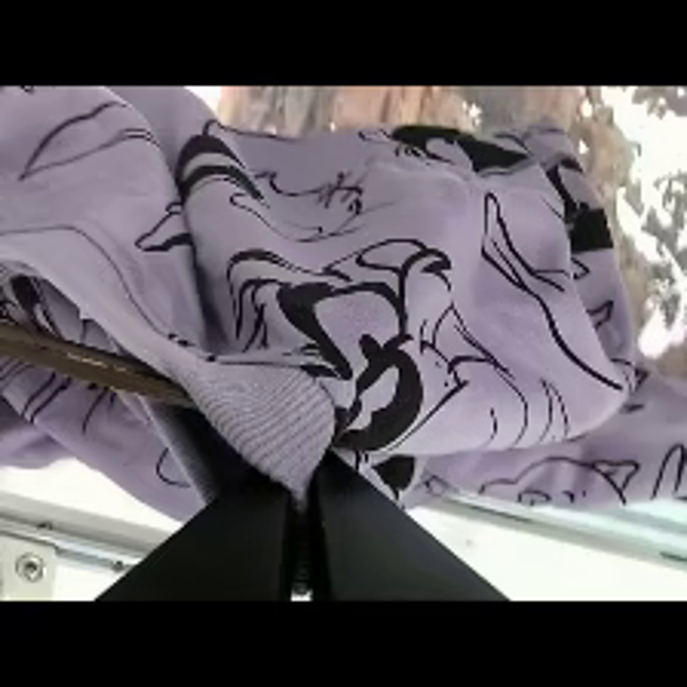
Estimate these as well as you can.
The camera sees the spot at column 489, row 105 at a depth of 0.377 m.
In this image, the depth of the spot at column 663, row 351 is roughly 0.411 m.
Straight-line distance, the spot at column 489, row 105 to the spot at column 636, row 197: 0.098 m.
Between the spot at column 556, row 578 and the spot at column 636, row 197, the one closer to the camera is the spot at column 636, row 197.
Seen from the camera, the spot at column 642, row 391 lies at a depth of 0.402 m.
The depth of the spot at column 636, row 446 is 0.403 m.
The camera is separated from the spot at column 519, row 464 by 0.414 m.
The spot at column 556, row 578 and the spot at column 663, row 351 sit about 0.165 m from each other.
